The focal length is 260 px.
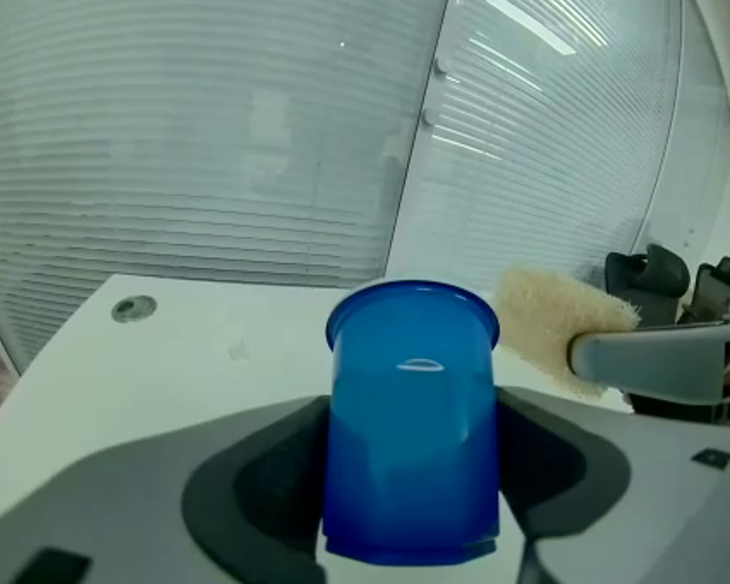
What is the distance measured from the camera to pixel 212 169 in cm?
35.5

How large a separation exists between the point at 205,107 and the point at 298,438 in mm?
443

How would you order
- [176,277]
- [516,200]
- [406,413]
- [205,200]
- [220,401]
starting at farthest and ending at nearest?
[516,200]
[176,277]
[205,200]
[220,401]
[406,413]

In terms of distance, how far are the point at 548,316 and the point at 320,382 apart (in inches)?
9.00

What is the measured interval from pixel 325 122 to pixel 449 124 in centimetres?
21.5

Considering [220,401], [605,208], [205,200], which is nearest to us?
[220,401]

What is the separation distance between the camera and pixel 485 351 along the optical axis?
0.096 m

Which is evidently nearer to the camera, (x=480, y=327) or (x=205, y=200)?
(x=480, y=327)

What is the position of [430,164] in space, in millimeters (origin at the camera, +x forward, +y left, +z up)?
(414, -113, 228)

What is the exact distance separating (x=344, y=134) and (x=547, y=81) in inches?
17.82

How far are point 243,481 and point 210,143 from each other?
438 mm

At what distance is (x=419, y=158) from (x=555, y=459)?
1.440ft

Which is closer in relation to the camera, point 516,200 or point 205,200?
point 205,200

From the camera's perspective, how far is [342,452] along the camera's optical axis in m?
0.088

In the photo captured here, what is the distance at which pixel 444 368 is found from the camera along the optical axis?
0.287 feet

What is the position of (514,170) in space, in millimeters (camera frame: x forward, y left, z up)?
(455, -315, 257)

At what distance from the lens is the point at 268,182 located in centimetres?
38.8

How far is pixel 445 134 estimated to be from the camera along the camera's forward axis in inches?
15.36

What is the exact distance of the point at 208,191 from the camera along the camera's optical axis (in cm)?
37.2

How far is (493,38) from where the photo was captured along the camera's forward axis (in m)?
0.299

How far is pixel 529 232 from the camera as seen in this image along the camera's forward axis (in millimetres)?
553

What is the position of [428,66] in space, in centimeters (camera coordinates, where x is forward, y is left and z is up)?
(32.5, -9.4, 37.3)

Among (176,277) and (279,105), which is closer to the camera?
(279,105)
